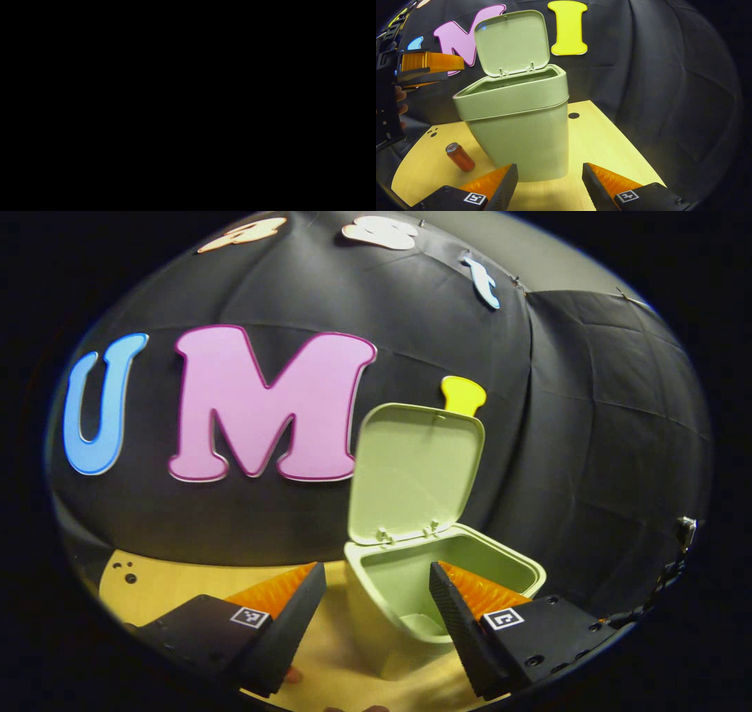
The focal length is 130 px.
Euclidean distance the lid at 511,41 to the bin at 519,123:
25.0cm
range to the spot at pixel 454,155:
25.0cm
distance the spot at pixel 453,87 to the pop can at 460,157:
41.0cm
the bin at 519,123 distance to camera:
18.4cm
distance to the spot at pixel 529,81 minus distance to the lid at 511,41:
6.3cm
the pop can at 460,157 z distance from camera:
26.6cm
more remote of the spot at pixel 596,64 and the spot at pixel 482,34:
the spot at pixel 596,64
the spot at pixel 472,32 depth beyond the spot at pixel 550,102:
17.3cm
